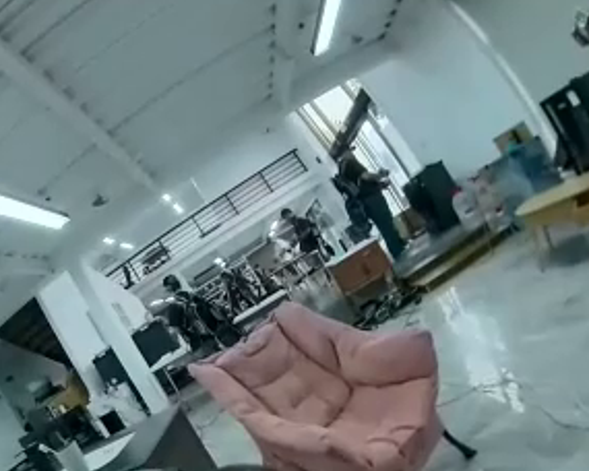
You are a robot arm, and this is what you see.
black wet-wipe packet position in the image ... Not in view
depth order the point at (x=203, y=335) vs the armchair at (x=333, y=389) - farther ... The point at (x=203, y=335)
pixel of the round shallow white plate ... No round shallow white plate in view
